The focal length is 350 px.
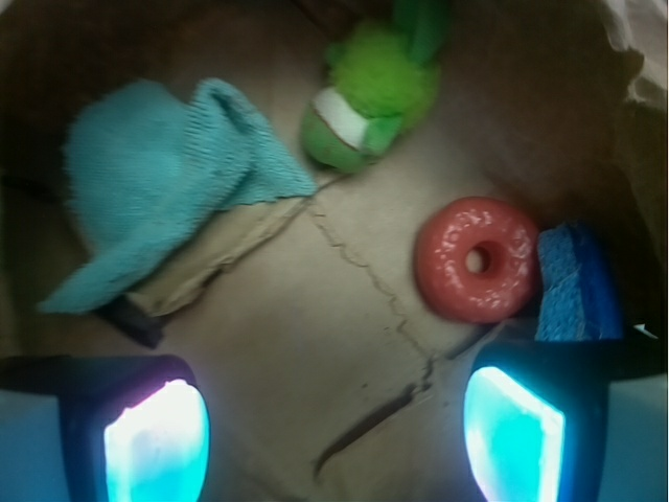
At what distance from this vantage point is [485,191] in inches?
6.04

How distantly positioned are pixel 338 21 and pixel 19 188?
0.487 feet

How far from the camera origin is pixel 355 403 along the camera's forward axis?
14.7 cm

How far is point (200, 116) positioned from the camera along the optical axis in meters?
0.116

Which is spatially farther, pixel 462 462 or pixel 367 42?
pixel 462 462

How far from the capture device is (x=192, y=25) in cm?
14.4

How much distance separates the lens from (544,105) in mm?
111

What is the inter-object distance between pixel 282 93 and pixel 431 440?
0.168 m

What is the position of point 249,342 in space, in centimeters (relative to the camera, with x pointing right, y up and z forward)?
(-2.8, -3.6, 14.2)

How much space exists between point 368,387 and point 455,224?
7.9 centimetres

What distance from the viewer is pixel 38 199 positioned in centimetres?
13.1

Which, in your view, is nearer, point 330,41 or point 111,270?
point 111,270

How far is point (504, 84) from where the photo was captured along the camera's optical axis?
0.117 metres

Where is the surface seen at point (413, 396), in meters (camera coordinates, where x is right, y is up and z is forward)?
(0.043, -0.063, 0.151)

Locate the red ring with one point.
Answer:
(477, 259)

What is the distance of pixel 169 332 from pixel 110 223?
0.157 feet

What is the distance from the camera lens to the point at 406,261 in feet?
0.506
